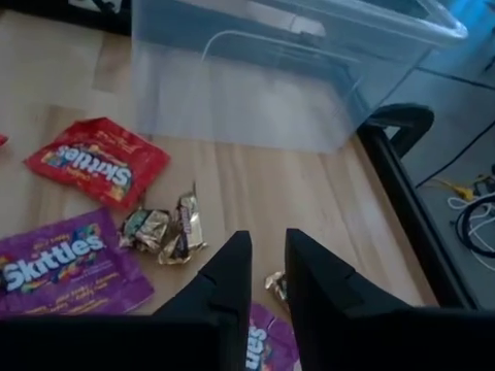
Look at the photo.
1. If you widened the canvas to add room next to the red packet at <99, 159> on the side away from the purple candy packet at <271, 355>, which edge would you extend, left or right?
left
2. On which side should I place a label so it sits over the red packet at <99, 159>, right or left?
left
